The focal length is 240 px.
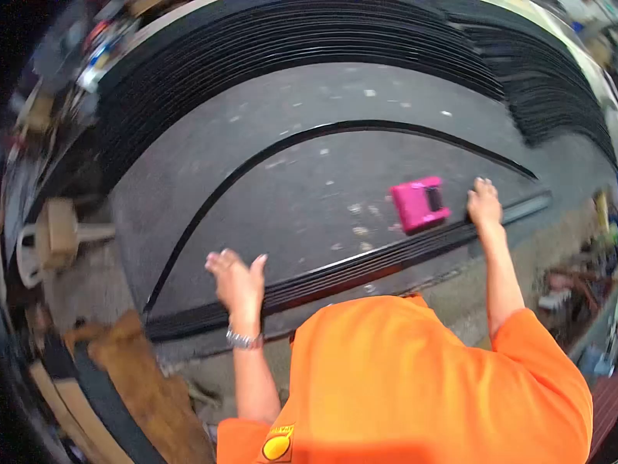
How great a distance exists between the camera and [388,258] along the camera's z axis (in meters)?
0.48

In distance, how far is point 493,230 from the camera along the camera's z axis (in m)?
0.37

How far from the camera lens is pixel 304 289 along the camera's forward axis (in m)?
0.48

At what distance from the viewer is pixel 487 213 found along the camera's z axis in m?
0.40

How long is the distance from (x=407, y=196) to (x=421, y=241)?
108mm

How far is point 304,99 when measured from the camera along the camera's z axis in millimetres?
492

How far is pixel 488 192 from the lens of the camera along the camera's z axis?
17.46 inches

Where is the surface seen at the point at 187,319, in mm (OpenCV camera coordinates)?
(-283, 190, 463)

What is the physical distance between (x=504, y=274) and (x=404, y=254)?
0.729ft

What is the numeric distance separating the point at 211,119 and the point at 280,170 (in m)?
0.22

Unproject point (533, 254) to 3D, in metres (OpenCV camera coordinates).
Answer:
(1.766, 0.167, 1.254)

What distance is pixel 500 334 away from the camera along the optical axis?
257mm

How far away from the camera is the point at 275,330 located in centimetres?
47.6

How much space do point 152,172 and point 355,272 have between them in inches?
20.75

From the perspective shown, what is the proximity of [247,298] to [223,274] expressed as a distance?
0.07 meters

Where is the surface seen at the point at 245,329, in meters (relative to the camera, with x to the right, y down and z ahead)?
(-0.111, 0.160, 0.365)

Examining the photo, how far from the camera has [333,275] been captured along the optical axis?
1.593 ft

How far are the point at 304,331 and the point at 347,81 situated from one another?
0.57 m
